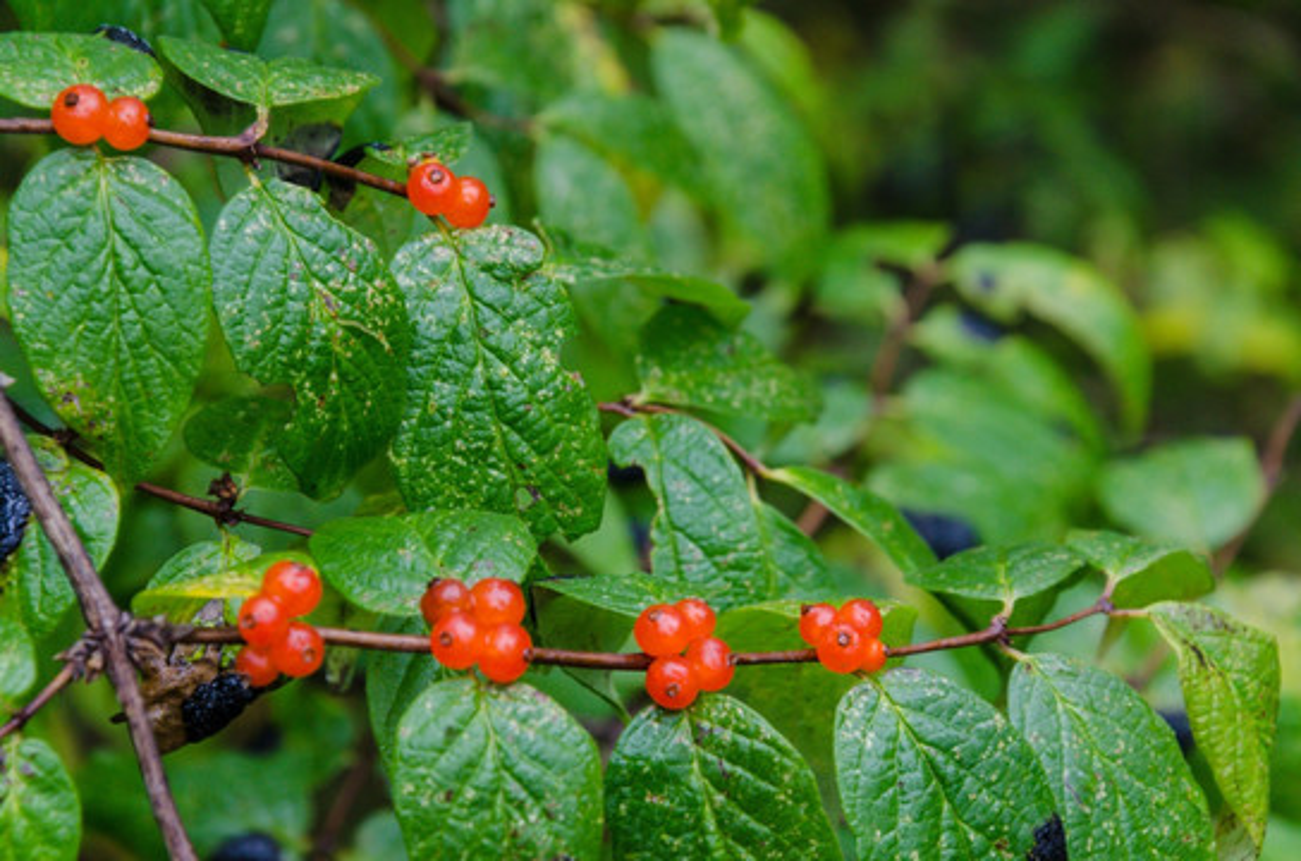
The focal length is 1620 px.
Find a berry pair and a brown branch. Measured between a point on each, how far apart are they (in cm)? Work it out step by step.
Berry pair: at (281, 627), depth ≈ 19.8 cm
Brown branch: at (161, 491), depth ≈ 22.9 cm
Difference in the image plane ≈ 2.8 cm
Depth difference = 22.9 - 19.8 = 3.1 cm
Distance = √(difference in the image plane² + depth difference²) = √(2.8² + 3.1²) = 4.2 cm
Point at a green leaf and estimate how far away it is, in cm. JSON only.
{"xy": [111, 300], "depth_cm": 21.0}
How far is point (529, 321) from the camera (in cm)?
23.0
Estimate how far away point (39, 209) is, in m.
0.207
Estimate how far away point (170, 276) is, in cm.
21.1
